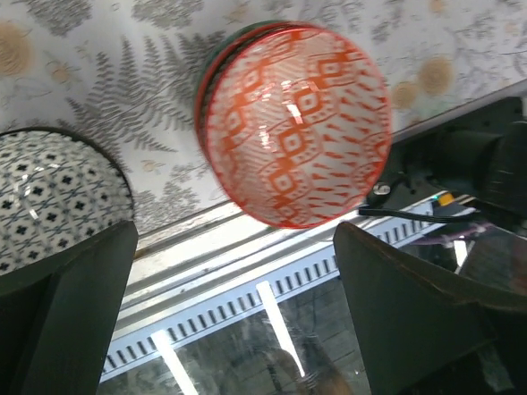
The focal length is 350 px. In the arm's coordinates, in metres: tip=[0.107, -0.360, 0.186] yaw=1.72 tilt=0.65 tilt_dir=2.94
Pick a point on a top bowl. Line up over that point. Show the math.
Top bowl: pixel (299, 135)
Spot straight below the gripper: (187, 156)
Gap right in the picture: about 0.073 m
Gap up in the picture: about 0.025 m
Picture right, in the arm's axes = (cos(yaw), sin(yaw)) = (cos(1.72), sin(1.72)) = (-0.149, 0.989)
Picture up, in the arm's axes = (-sin(yaw), cos(yaw)) = (-0.989, -0.149)
Move = gap right * picture right + gap up * picture up = 0.073 * (-0.149, 0.989) + 0.025 * (-0.989, -0.149) = (-0.036, 0.068) m
New position = tip + move = (0.107, -0.360) + (-0.036, 0.068) = (0.071, -0.292) m
Distance to move = sqrt((-0.036)^2 + 0.068^2) = 0.077 m
Already lined up (within 0.02 m)? 0.077 >= 0.02, so no
